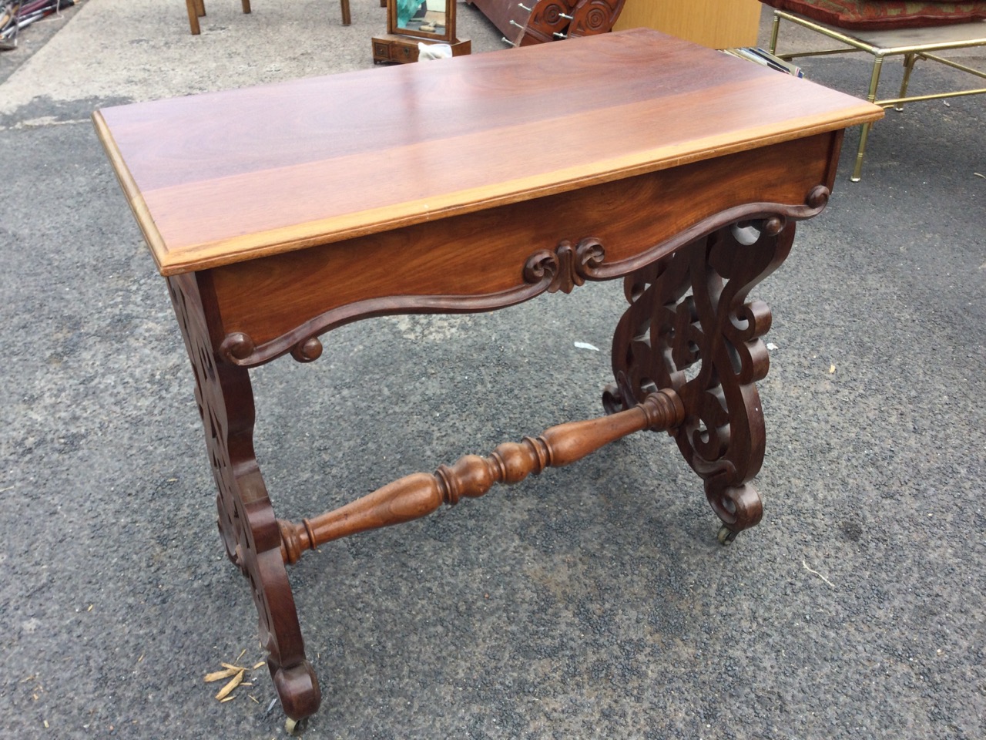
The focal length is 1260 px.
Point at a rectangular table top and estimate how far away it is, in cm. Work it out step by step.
Position in the image: (437, 142)
Endpoints: (123, 183), (875, 106)
Apparent size = sqrt((875 - 123)^2 + (183 - 106)^2) = 756 px
Actual size ≈ 88.0 cm
Distance = focal length * actual size / apparent size = 1260 * 88.0 / 756 = 146.7 cm
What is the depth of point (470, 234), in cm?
138.7
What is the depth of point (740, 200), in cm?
153.6
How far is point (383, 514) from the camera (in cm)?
166.9
